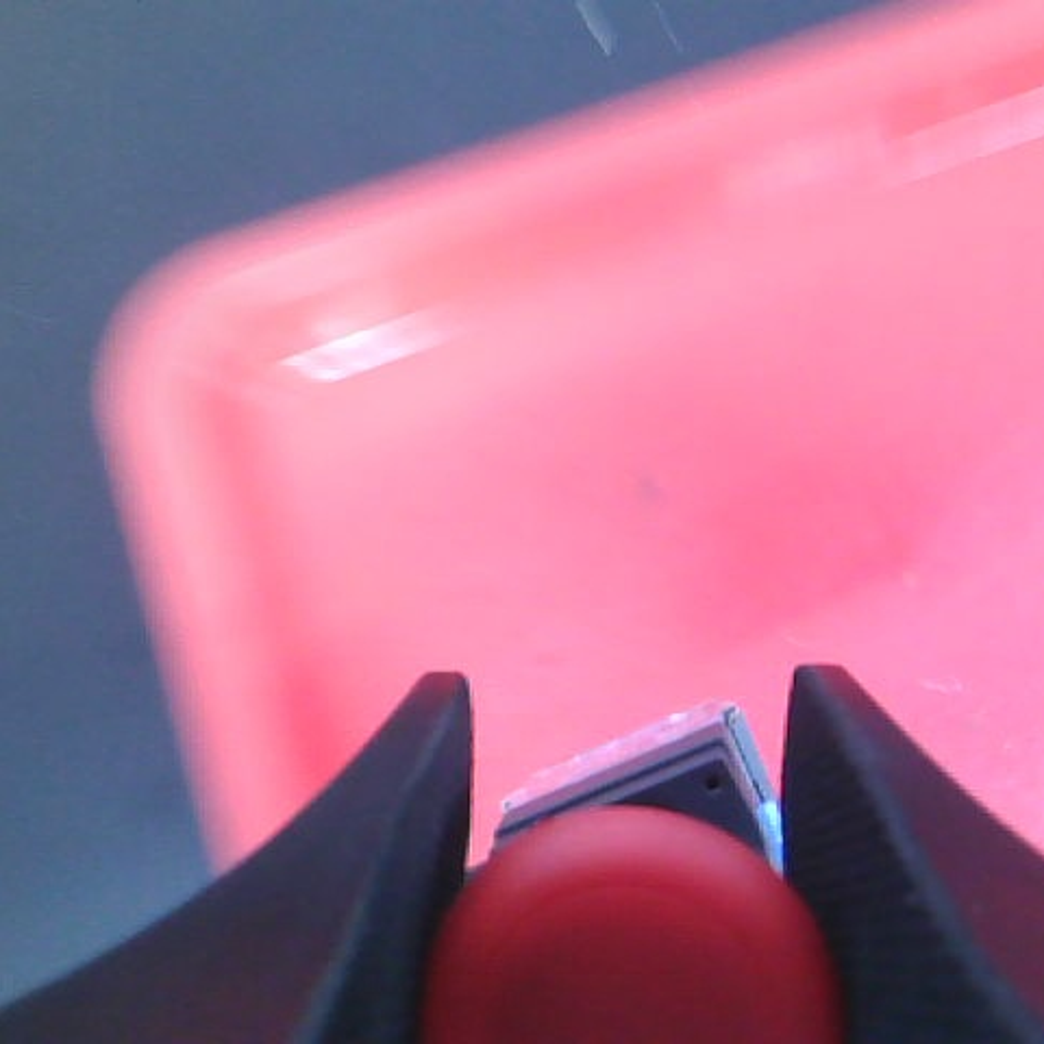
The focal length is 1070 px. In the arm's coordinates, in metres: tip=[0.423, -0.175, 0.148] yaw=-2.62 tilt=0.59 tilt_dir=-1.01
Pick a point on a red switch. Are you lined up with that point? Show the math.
Red switch: pixel (640, 942)
Going straight down, the gripper lands at: (640, 738)
Error right in the image ≈ 0.000 m
Error up in the image ≈ -0.014 m
Image right, in the arm's axes = (cos(yaw), sin(yaw)) = (cos(-2.62), sin(-2.62)) = (-0.867, -0.498)
Image up, in the arm's axes = (-sin(yaw), cos(yaw)) = (0.498, -0.867)
Move = error right × image right + error up × image up = 0.000 × (-0.867, -0.498) + (-0.014) × (0.498, -0.867) = (-0.007, 0.012) m
Target = tip + move = (0.423, -0.175) + (-0.007, 0.012) = (0.416, -0.163) m
Length of the move = √((-0.007)² + 0.012²) = 0.014 m
Lined up (within 0.02 m)? 0.014 < 0.02, so yes
